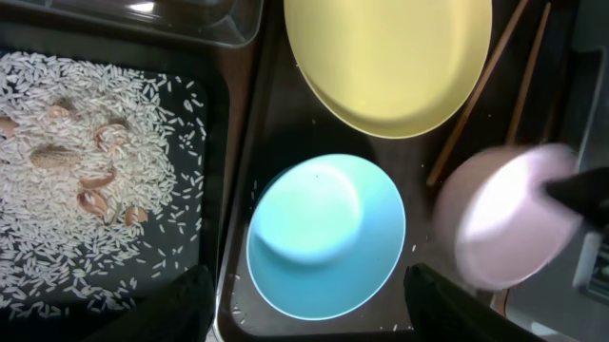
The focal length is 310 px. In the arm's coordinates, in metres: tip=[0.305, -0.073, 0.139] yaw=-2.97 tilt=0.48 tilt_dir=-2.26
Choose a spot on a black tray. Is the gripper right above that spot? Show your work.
Black tray: at (48, 41)
Where the gripper would land: (233, 189)
Offset right in the picture: about -0.102 m
Offset up in the picture: about 0.094 m
Picture right, in the arm's axes = (cos(yaw), sin(yaw)) = (cos(-2.97), sin(-2.97)) = (-0.985, -0.171)
Picture up, in the arm's axes = (-sin(yaw), cos(yaw)) = (0.171, -0.985)
Move = offset right * picture right + offset up * picture up = -0.102 * (-0.985, -0.171) + 0.094 * (0.171, -0.985) = (0.117, -0.075) m
Goal = tip + move = (0.305, -0.073) + (0.117, -0.075) = (0.422, -0.148) m
Length of the move = sqrt(0.117^2 + (-0.075)^2) = 0.139 m
Lined up (within 0.02 m)? 0.139 >= 0.02, so no
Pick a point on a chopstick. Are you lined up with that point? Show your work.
Chopstick: at (449, 145)
Where the gripper would land: (233, 189)
Offset right in the picture: about 0.201 m
Offset up in the picture: about 0.030 m
Picture right, in the arm's axes = (cos(yaw), sin(yaw)) = (cos(-2.97), sin(-2.97)) = (-0.985, -0.171)
Picture up, in the arm's axes = (-sin(yaw), cos(yaw)) = (0.171, -0.985)
Move = offset right * picture right + offset up * picture up = 0.201 * (-0.985, -0.171) + 0.030 * (0.171, -0.985) = (-0.193, -0.064) m
Goal = tip + move = (0.305, -0.073) + (-0.193, -0.064) = (0.112, -0.137) m
Length of the move = sqrt((-0.193)^2 + (-0.064)^2) = 0.203 m
Lined up (within 0.02 m)? 0.203 >= 0.02, so no
